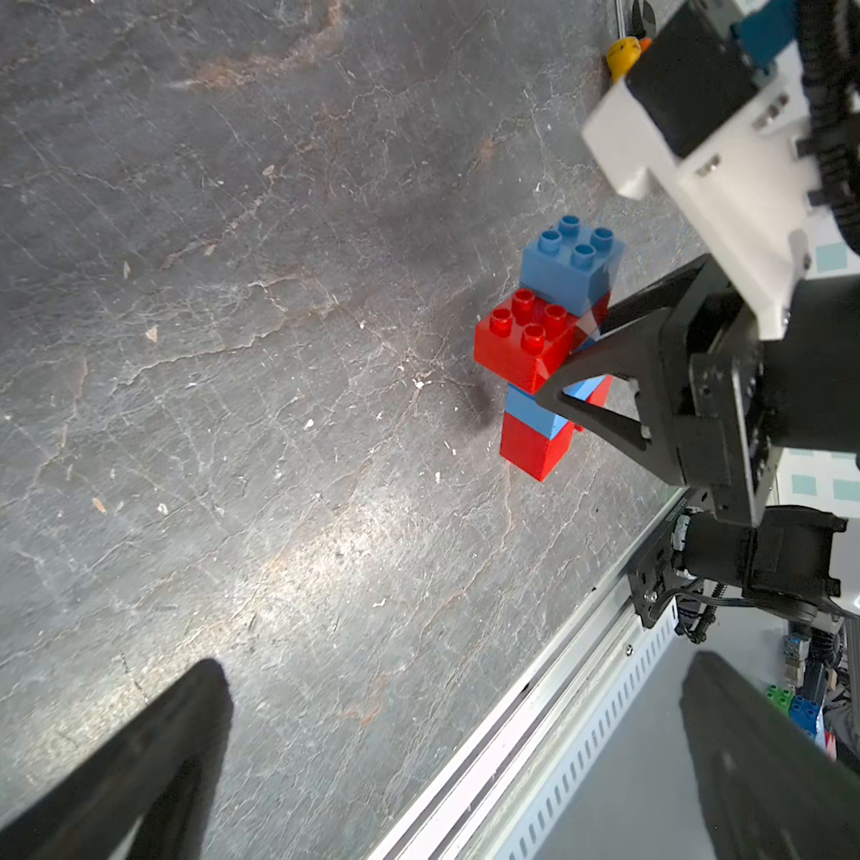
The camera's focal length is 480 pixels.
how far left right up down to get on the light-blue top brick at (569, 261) Translate 4.9 cm to the right and 5.2 cm up.
